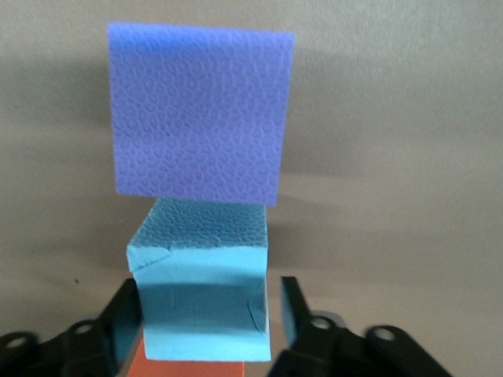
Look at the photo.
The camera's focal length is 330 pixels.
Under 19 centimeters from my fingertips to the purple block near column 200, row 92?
yes
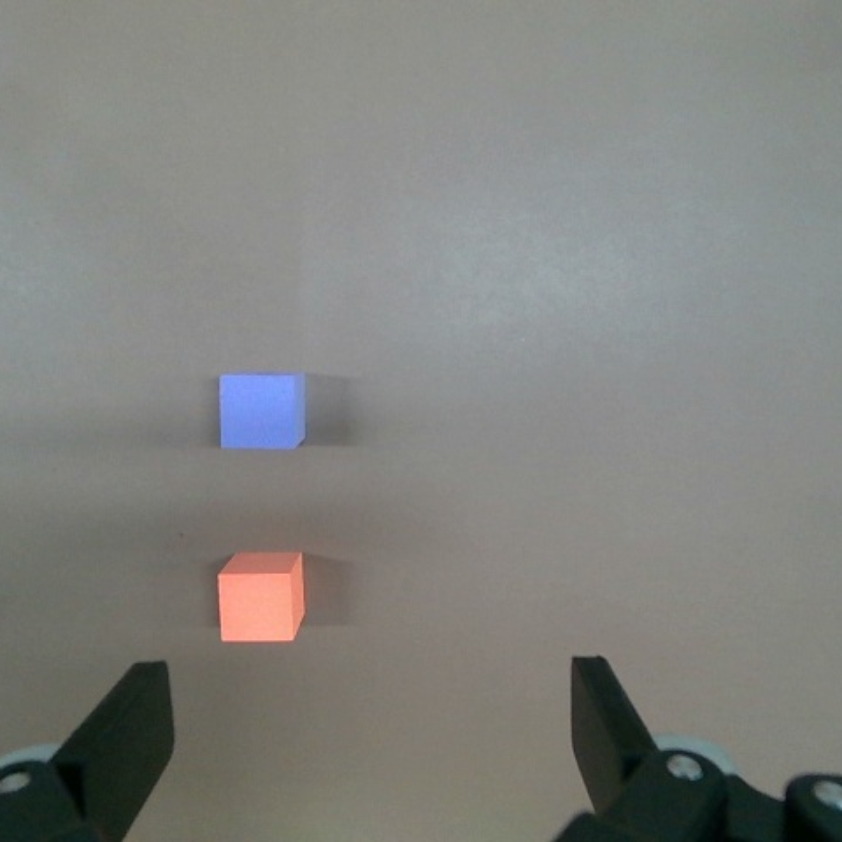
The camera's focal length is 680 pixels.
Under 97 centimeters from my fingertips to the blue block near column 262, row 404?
yes
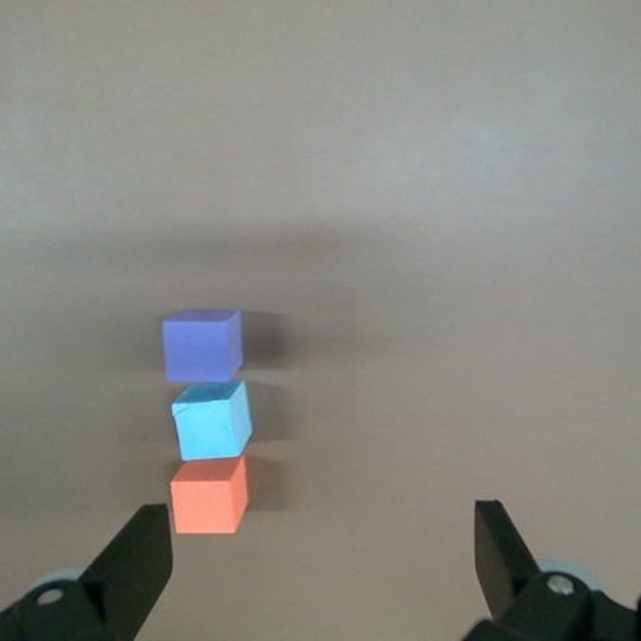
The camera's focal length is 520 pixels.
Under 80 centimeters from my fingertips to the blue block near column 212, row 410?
yes
